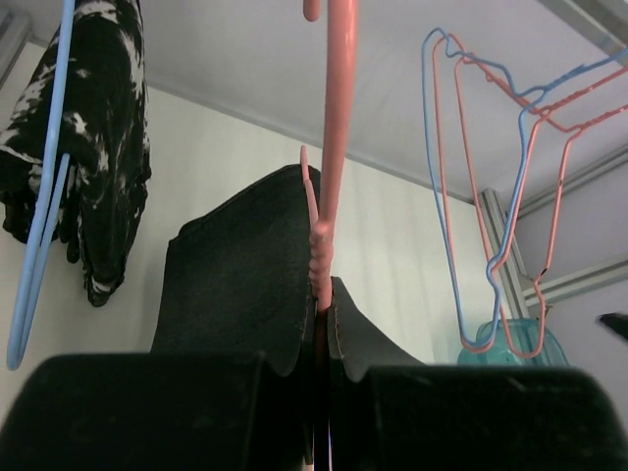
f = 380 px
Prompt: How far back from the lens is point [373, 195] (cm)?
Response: 80.7 centimetres

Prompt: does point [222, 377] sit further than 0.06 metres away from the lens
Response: no

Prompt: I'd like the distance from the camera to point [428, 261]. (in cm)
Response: 79.9 centimetres

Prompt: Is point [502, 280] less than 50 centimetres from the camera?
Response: no

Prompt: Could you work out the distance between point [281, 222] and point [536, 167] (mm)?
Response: 848 millimetres

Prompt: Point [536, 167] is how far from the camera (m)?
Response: 0.913 metres

